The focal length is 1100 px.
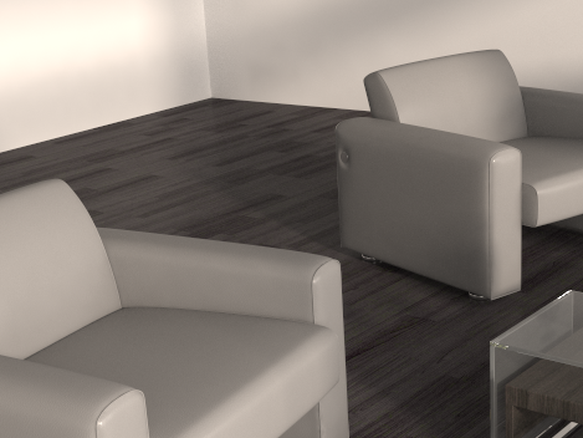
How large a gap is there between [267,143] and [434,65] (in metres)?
2.23

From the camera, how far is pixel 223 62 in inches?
309

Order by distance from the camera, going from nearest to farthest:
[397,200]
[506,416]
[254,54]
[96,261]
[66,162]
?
[506,416] < [96,261] < [397,200] < [66,162] < [254,54]

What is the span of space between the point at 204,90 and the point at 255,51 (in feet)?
1.79

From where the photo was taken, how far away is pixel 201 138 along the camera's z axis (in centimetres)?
666

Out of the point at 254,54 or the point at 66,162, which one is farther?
the point at 254,54

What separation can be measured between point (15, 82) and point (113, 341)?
4.46 m

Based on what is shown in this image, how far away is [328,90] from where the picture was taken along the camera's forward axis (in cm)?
731

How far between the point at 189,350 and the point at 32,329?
41 centimetres

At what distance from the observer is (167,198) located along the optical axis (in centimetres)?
537

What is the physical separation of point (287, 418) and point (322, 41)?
514cm

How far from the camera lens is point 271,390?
90.2 inches

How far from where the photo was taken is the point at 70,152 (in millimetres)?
6536

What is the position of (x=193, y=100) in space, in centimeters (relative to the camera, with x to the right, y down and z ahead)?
(-70, -85, 789)

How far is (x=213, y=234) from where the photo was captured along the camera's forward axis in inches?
186

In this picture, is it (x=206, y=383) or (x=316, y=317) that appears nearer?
(x=206, y=383)

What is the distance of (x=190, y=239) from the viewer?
2.82m

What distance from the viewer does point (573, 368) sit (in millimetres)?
2633

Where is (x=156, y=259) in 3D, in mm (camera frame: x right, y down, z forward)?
(-344, 103, 2784)

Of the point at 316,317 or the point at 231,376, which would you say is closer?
the point at 231,376

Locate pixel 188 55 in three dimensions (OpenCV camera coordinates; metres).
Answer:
(-0.73, -1.15, 7.79)

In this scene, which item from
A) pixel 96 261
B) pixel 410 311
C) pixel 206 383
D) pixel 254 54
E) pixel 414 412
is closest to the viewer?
pixel 206 383

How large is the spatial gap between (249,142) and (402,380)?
3432 millimetres
